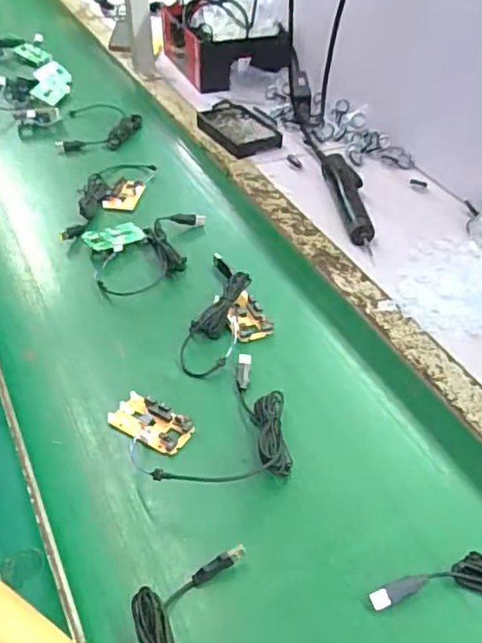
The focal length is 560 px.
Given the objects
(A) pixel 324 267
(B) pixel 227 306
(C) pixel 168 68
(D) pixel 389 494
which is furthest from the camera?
(C) pixel 168 68

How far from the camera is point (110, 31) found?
155.5 centimetres

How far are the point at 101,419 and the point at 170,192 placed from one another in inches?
18.03

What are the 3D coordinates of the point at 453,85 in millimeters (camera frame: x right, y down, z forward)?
(402, -439, 1131)

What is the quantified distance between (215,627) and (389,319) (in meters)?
0.41

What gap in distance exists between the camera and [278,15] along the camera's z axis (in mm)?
1261

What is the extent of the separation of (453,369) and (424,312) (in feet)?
0.31

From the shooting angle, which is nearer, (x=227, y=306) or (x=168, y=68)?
(x=227, y=306)

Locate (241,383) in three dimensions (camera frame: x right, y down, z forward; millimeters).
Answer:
(1, 68, 597)

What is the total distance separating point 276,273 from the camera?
0.77 m

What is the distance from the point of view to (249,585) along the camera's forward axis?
0.44 meters

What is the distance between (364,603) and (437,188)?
0.71 m

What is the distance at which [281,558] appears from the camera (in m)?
0.45

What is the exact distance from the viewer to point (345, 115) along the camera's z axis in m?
1.10

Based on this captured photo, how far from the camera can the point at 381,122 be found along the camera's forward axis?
4.046 feet

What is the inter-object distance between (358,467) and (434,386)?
0.463 feet

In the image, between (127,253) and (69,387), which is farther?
(127,253)

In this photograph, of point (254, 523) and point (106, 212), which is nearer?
point (254, 523)

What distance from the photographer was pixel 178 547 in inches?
17.90

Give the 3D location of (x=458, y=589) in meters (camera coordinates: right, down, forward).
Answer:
(0.177, 0.218, 0.429)

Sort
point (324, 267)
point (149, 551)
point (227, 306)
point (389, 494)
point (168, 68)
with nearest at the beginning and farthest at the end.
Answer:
point (149, 551)
point (389, 494)
point (227, 306)
point (324, 267)
point (168, 68)

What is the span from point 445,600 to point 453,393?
0.772 feet

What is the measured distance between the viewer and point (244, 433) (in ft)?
1.80
